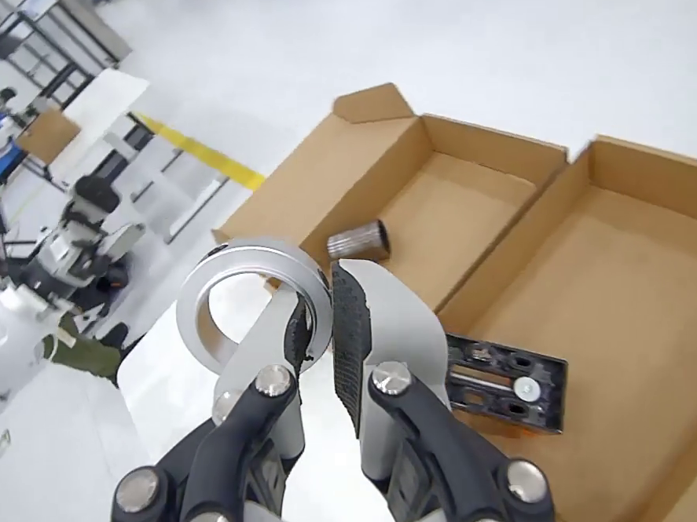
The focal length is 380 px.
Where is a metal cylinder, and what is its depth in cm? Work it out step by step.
Pixel: (363, 242)
Edges: (330, 257), (387, 237)
Size in pixels = sqrt((387 - 330)**2 + (257 - 237)**2) = 60 px
Real size ~ 7.8 cm
Distance from the camera = focal length * real size / size in pixels = 380 * 7.8 / 60 = 49.4 cm
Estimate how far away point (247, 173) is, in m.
1.902
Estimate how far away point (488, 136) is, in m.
0.445
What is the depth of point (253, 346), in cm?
10.1
